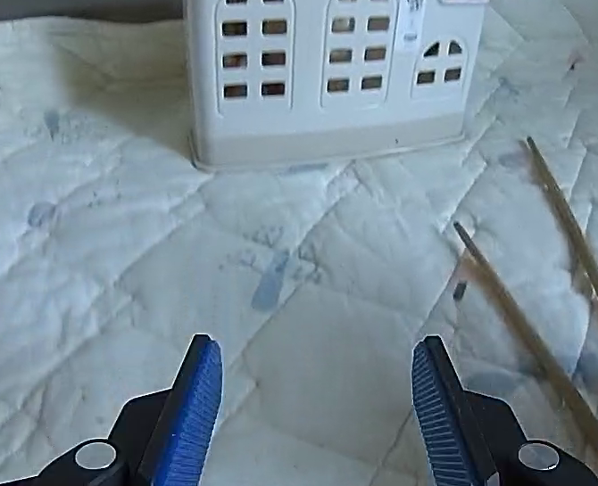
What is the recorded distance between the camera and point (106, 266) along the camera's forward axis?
0.886 ft

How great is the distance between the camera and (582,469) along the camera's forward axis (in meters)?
0.071

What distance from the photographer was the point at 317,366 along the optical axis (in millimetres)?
230

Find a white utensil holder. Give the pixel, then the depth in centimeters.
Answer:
(339, 54), 30.7 centimeters

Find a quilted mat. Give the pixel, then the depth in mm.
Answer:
(62, 259), 271 mm

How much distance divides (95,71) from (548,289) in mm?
362

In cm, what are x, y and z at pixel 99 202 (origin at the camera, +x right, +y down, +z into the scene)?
(-11.7, -2.3, 30.8)

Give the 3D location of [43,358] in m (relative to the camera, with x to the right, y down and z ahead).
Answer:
(-0.113, 0.052, 0.222)

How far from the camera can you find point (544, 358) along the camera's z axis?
0.228 meters

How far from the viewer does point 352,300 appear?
0.849 feet

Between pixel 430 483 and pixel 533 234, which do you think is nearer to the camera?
pixel 430 483

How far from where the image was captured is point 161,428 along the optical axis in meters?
0.087

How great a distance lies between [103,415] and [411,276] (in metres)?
0.159

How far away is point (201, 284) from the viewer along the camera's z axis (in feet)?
0.861

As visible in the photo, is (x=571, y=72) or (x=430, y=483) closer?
(x=430, y=483)

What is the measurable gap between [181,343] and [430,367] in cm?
15.0

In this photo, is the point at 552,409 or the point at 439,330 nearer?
the point at 552,409

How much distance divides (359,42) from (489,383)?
202 millimetres

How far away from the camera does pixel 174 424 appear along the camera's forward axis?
8.8 centimetres
